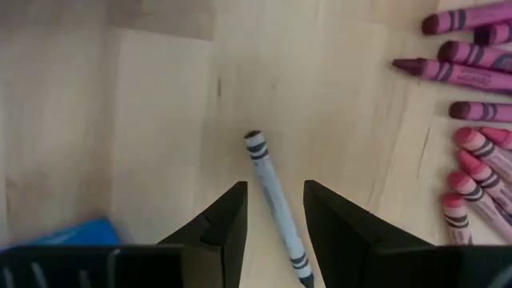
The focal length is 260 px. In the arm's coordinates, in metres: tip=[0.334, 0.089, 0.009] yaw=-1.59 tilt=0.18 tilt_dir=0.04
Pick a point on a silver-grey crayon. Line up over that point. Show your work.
Silver-grey crayon: pixel (277, 206)
Where the gripper would land: (277, 178)
Error right in the image ~ 0.000 m
Error up in the image ~ -0.014 m
Image right, in the arm's axes = (cos(yaw), sin(yaw)) = (cos(-1.59), sin(-1.59)) = (-0.019, -1.000)
Image up, in the arm's axes = (-sin(yaw), cos(yaw)) = (1.000, -0.019)
Move = error right * image right + error up * image up = 0.000 * (-0.019, -1.000) + (-0.014) * (1.000, -0.019) = (-0.014, 0.000) m
Target = tip + move = (0.334, 0.089) + (-0.014, 0.000) = (0.320, 0.089) m
Length of the move = sqrt((-0.014)**2 + 0.000**2) = 0.014 m
Lined up before the move (within 0.02 m)? 0.014 < 0.02, so yes
